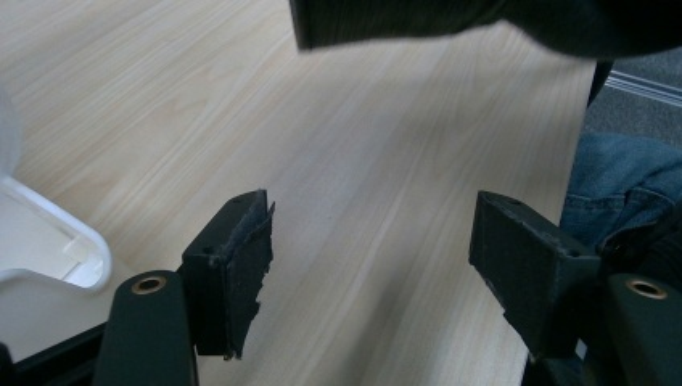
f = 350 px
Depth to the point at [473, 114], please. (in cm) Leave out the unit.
23.6
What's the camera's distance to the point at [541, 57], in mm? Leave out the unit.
266
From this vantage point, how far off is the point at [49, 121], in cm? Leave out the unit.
24.2
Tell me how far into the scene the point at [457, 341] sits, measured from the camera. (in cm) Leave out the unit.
16.2
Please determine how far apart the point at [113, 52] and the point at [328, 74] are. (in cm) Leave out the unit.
18.0
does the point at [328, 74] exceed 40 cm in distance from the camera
No
